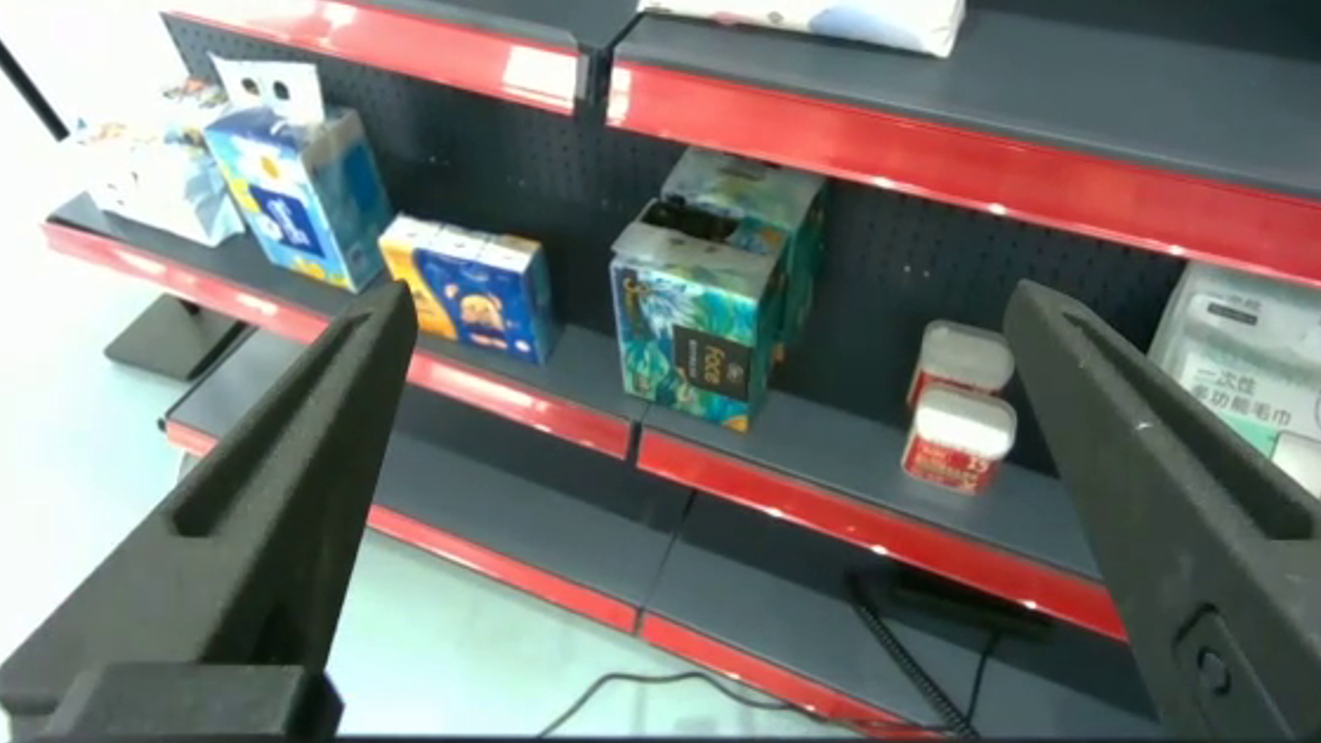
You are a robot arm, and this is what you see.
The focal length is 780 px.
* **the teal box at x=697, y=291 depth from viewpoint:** 618 millimetres
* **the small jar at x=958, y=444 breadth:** 78 millimetres
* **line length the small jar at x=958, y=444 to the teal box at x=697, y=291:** 260 millimetres
